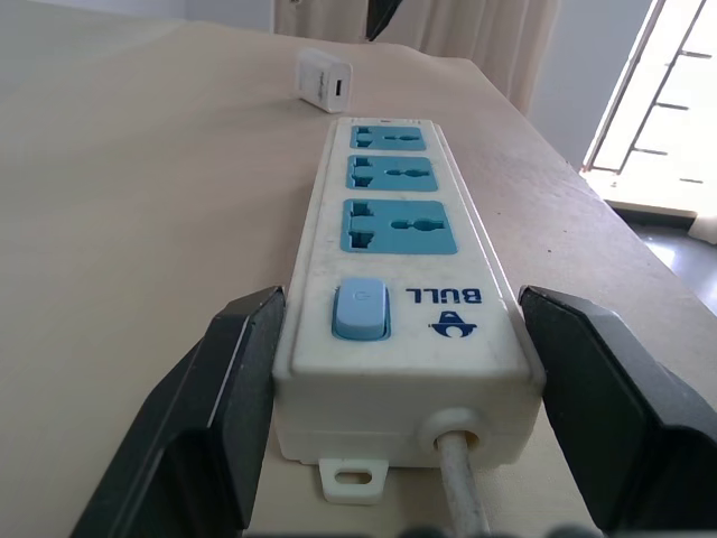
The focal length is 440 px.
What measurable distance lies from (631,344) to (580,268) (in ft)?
0.408

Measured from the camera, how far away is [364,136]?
206 mm

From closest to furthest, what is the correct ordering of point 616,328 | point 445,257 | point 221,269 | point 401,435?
point 616,328 < point 401,435 < point 445,257 < point 221,269

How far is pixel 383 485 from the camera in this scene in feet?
0.323

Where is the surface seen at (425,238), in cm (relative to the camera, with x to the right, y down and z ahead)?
(2.0, -0.9, 13.1)

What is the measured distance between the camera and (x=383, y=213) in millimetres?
143

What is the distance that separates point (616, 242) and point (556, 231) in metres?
0.028

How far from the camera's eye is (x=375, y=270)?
0.116 m

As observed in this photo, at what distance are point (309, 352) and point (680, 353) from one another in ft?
0.435

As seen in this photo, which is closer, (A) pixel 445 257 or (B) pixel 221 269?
(A) pixel 445 257

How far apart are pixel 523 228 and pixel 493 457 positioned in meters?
0.134

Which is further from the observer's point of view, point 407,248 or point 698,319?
point 698,319

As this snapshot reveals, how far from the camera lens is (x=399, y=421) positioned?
0.094 meters

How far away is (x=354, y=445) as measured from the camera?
0.099 meters

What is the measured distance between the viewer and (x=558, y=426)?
8.4cm

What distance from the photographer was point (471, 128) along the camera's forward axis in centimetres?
32.2

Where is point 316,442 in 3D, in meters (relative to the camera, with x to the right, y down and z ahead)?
(-0.009, 0.038, 0.098)

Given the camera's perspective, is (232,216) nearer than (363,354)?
No

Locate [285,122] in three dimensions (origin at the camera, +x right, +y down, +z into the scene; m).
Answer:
(-0.047, -0.096, 0.288)

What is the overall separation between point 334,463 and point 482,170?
0.204 m

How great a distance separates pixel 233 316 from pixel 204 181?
0.146m

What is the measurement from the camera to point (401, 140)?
0.667 feet

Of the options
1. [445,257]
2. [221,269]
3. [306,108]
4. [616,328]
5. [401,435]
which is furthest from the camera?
[306,108]
